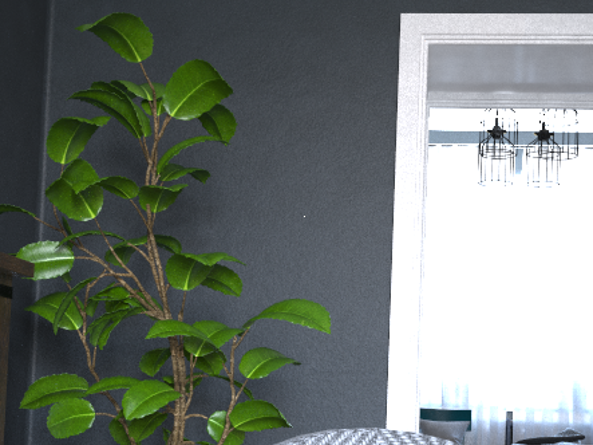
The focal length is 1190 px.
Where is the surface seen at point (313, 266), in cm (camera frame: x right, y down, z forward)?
(7, 16, 443)

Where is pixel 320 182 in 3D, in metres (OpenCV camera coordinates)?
(0.09, -0.15, 4.47)

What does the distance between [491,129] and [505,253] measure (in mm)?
2070

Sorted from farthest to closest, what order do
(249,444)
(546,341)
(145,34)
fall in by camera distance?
(546,341) > (249,444) > (145,34)

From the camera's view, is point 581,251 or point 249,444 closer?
point 249,444

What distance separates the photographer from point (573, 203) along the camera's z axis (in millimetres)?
8871

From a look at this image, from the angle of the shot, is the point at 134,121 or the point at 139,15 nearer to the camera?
the point at 134,121

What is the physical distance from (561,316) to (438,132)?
68.2 inches

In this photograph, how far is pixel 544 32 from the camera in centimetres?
442

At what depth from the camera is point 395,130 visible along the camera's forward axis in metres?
4.47

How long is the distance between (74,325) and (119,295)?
10.5 inches

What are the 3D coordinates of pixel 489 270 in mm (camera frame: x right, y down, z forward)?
(1445, 358, 8892)

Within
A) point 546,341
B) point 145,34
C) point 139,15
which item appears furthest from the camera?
point 546,341

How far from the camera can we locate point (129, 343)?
176 inches

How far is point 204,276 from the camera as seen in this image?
339 centimetres

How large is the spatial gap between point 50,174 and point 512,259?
197 inches

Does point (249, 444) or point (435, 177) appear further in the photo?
point (435, 177)

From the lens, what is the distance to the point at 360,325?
14.3 ft

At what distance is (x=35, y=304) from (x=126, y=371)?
84 cm

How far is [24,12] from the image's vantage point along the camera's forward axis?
4436 mm

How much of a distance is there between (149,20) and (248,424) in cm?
198

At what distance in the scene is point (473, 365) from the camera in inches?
345

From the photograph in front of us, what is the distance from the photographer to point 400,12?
4530mm
